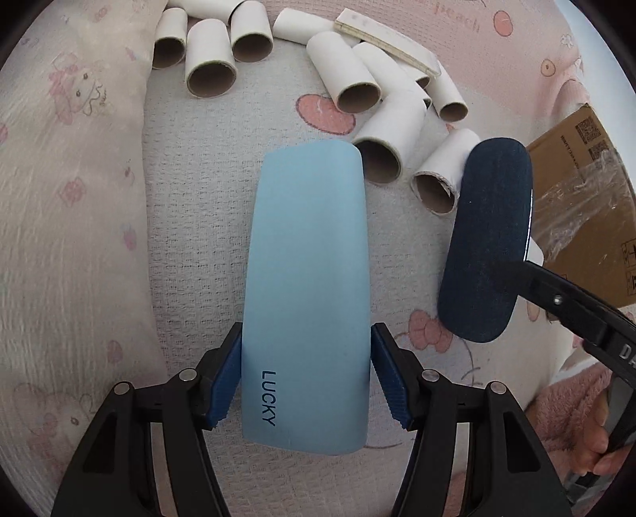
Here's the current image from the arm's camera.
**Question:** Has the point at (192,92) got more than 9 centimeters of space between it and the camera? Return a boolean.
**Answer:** true

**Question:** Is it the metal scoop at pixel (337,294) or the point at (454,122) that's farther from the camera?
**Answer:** not visible

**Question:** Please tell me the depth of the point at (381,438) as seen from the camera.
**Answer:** approximately 13.2 centimeters

